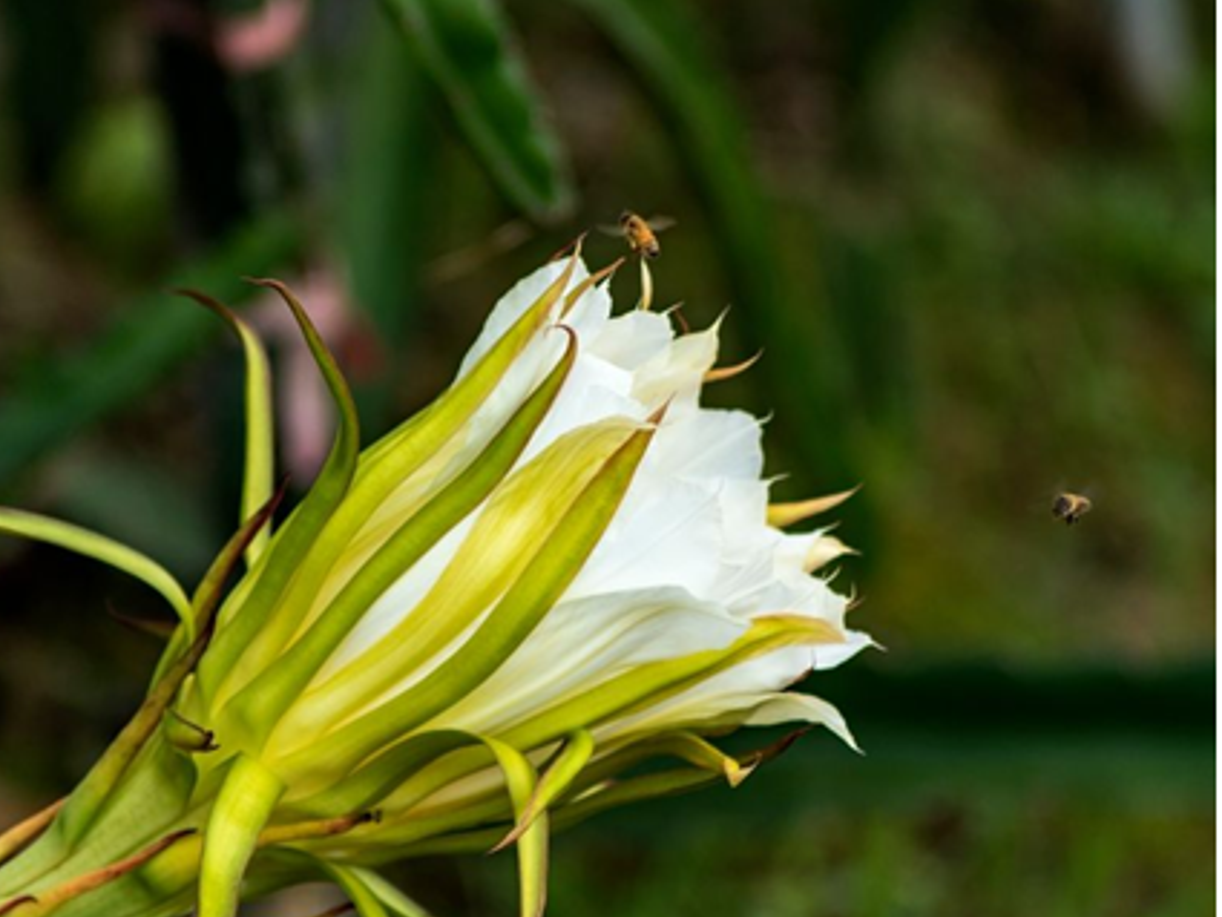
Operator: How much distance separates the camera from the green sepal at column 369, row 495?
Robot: 62.6 cm.
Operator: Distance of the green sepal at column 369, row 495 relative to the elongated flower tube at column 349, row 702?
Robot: 4.4 cm.
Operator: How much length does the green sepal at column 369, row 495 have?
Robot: 11.6 cm.
